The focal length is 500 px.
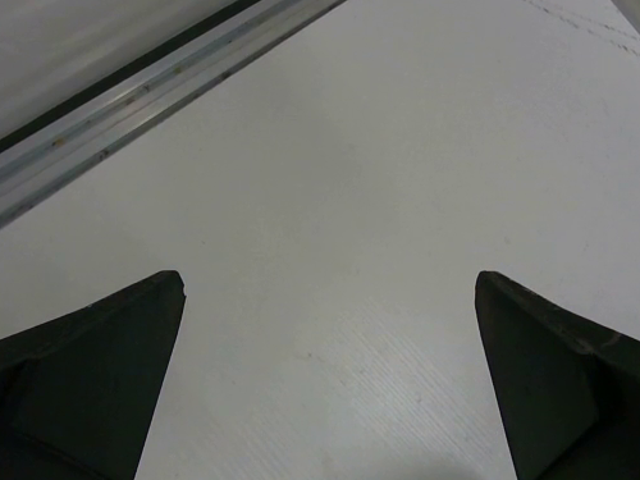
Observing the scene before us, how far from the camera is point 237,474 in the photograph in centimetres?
33.2

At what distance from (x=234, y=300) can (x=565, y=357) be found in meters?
0.28

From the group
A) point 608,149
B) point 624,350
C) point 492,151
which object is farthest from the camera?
point 608,149

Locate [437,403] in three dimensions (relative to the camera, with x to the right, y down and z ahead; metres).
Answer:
(0.088, 0.123, 0.372)

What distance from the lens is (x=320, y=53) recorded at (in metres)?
0.41

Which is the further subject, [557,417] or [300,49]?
[300,49]

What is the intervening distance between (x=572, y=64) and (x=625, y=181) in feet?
0.41

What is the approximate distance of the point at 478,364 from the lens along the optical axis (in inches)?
15.16

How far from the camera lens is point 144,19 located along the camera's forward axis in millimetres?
381

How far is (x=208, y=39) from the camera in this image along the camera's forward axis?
38.9 centimetres

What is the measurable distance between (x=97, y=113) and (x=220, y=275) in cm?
14.6

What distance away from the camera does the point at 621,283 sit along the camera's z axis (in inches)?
17.01

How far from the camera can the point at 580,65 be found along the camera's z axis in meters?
0.47

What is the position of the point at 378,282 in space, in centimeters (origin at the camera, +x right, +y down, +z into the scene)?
(4.4, 3.2, 38.0)

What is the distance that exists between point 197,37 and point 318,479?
0.33m

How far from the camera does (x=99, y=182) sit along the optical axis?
34.8cm

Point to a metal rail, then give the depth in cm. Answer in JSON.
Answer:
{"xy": [187, 68], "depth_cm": 38.0}

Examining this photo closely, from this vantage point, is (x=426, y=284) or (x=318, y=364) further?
(x=426, y=284)
